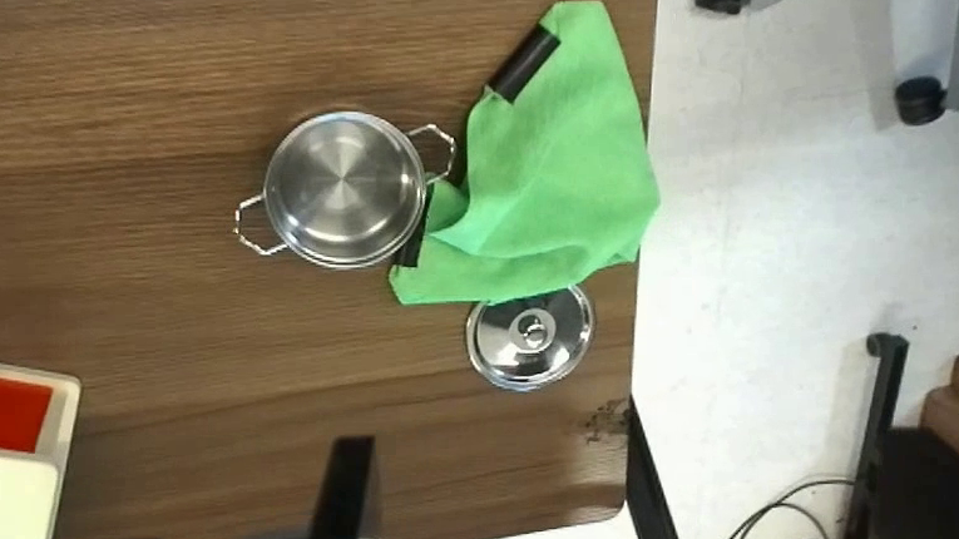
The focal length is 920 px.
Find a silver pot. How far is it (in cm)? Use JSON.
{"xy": [345, 174], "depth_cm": 59.0}
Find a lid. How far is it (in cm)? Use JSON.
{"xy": [529, 335], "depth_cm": 67.7}
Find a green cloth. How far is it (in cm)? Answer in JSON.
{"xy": [545, 216], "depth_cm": 60.7}
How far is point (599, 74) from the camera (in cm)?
59.6
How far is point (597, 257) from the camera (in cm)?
62.8
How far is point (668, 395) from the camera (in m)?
1.661
